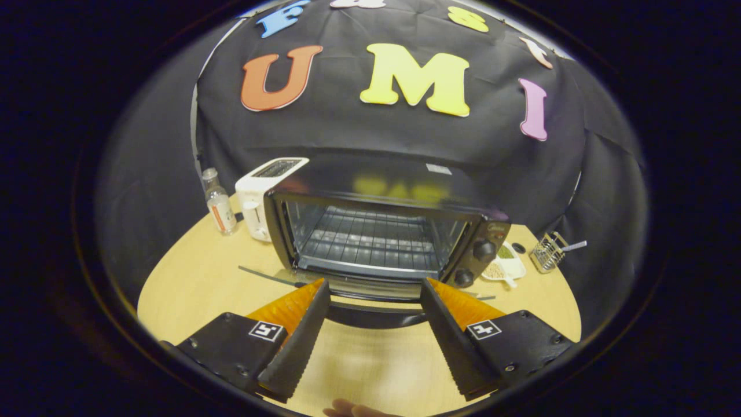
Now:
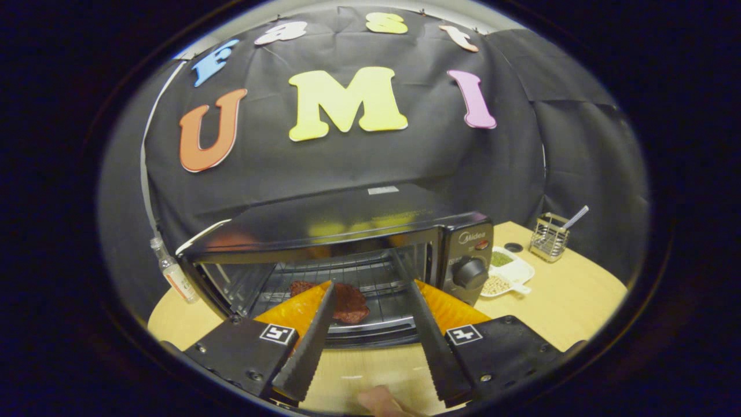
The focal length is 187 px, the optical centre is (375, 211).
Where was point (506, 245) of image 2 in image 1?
[513, 244]
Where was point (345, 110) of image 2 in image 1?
[416, 86]
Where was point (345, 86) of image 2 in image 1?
[421, 65]
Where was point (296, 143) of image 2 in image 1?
[364, 104]
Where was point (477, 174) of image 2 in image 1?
[513, 175]
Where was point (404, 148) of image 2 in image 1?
[460, 134]
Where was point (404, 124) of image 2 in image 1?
[466, 113]
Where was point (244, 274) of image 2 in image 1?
[308, 213]
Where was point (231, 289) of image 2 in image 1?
[299, 225]
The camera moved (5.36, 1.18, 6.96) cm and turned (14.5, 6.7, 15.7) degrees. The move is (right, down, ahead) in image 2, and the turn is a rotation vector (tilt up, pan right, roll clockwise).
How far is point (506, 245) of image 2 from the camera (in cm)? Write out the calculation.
In image 1: (513, 244)
Lens distortion: too large to triangulate
Depth ≈ 38.6 cm
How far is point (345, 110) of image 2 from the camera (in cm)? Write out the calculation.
In image 1: (416, 86)
Lens distortion: too large to triangulate
Depth ≈ 45.3 cm
